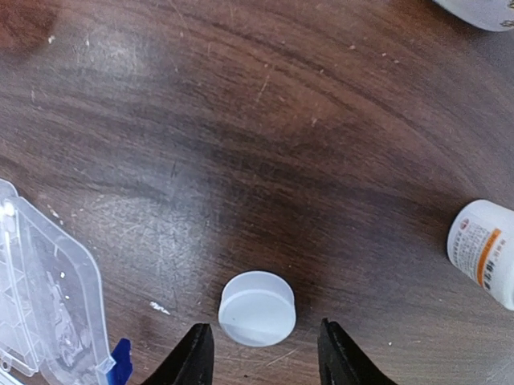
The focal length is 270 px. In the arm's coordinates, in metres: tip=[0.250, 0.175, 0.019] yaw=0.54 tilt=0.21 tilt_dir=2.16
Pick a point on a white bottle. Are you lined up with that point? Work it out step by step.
White bottle: at (480, 240)
Spot straight below the gripper: (265, 336)
Offset right in the picture ≈ 0.080 m
Offset up in the picture ≈ 0.037 m
Picture right, in the arm's axes = (cos(yaw), sin(yaw)) = (cos(0.54), sin(0.54)) = (0.858, 0.514)
Picture up, in the arm's axes = (-sin(yaw), cos(yaw)) = (-0.514, 0.858)
Move = offset right × picture right + offset up × picture up = 0.080 × (0.858, 0.514) + 0.037 × (-0.514, 0.858) = (0.050, 0.073) m
Target = tip + move = (0.250, 0.175) + (0.050, 0.073) = (0.300, 0.248) m
Distance to move = √(0.050² + 0.073²) = 0.088 m
Lined up (within 0.02 m)? 0.088 ≥ 0.02, so no
